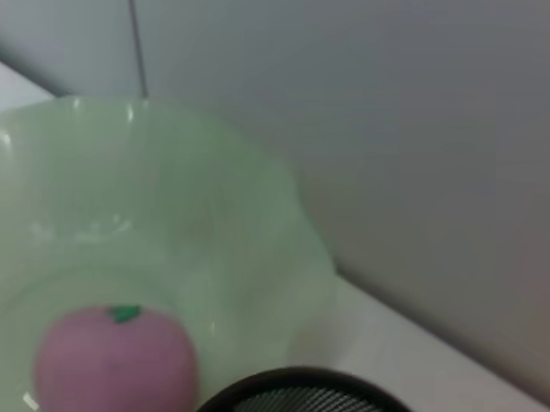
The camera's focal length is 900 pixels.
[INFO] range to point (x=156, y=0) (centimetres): 40.0
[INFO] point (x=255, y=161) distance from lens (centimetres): 41.0
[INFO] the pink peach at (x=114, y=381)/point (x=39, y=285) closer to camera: pink peach at (x=114, y=381)
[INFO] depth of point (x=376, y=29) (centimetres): 31.8
